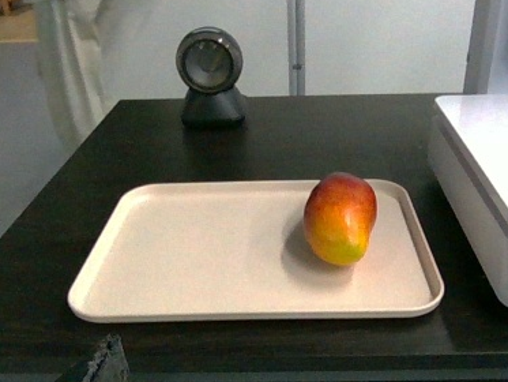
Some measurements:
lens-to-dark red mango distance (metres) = 0.454
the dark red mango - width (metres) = 0.060
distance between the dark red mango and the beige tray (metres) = 0.139
